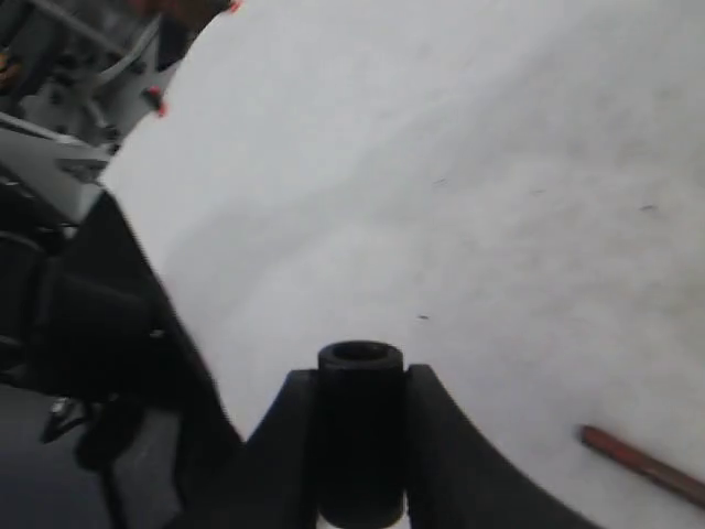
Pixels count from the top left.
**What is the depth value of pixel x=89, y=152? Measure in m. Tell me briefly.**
Relative to the camera, pixel x=89, y=152 sits at a depth of 1.032 meters.

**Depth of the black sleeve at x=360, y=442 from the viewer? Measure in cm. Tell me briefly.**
The camera sees the black sleeve at x=360, y=442 at a depth of 10.6 centimeters.

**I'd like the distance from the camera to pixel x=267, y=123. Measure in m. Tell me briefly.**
Pixel x=267, y=123 lies at roughly 0.486 meters from the camera.

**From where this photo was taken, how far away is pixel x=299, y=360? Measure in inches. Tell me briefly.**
Looking through the camera, pixel x=299, y=360 is about 14.3 inches away.

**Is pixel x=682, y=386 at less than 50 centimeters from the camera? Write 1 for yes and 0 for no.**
1

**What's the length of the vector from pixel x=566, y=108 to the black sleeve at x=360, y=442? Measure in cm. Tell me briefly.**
The segment joining pixel x=566, y=108 and the black sleeve at x=360, y=442 has a length of 26.9 centimeters.

